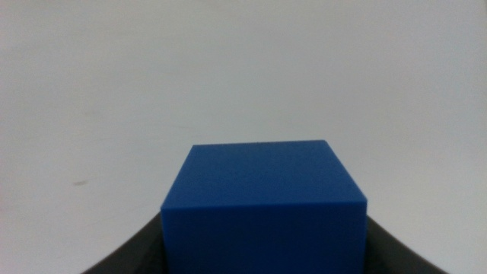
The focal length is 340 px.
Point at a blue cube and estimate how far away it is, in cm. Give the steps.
Pixel: (262, 205)
Edge pixels: (161, 207), (366, 207)
Apparent span = 366 - 161 = 205 px
Real span ≈ 5.6 cm
Distance = focal length · real span / apparent span = 340 · 5.6 / 205 = 9.3 cm
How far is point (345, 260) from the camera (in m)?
0.093
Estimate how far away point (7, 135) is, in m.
0.288
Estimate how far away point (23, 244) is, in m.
0.289
